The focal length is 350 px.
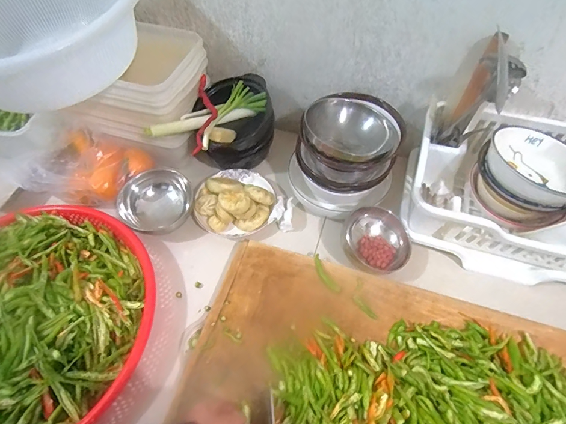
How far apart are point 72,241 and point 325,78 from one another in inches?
24.65

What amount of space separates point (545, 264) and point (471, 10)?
478mm

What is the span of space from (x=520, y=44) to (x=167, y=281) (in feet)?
2.538

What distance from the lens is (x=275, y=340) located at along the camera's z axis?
61.2 centimetres

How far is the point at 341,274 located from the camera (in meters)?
0.682

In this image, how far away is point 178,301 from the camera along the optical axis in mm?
681

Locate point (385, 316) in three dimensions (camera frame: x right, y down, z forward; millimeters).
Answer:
(184, 188, 644)

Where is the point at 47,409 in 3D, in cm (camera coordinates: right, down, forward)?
(-36.5, 30.7, 53.1)

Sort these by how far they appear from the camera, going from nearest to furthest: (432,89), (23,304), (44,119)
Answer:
(23,304) → (432,89) → (44,119)

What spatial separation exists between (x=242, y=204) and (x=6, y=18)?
0.707m

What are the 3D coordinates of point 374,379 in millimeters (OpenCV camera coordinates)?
(140, 257, 547)

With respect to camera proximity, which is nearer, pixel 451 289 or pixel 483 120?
pixel 483 120

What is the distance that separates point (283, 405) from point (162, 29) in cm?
80.6

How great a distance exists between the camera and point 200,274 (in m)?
0.706

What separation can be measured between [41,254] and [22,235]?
0.068 meters

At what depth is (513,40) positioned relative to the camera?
2.028 feet

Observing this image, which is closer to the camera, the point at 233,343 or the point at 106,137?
the point at 233,343

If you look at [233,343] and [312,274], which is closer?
[233,343]

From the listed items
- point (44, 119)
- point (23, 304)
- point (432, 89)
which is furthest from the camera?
point (44, 119)

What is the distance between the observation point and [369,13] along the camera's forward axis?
64.8 centimetres

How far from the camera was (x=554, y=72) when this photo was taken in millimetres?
646

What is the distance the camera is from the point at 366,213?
699mm

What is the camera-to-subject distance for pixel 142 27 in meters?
0.790
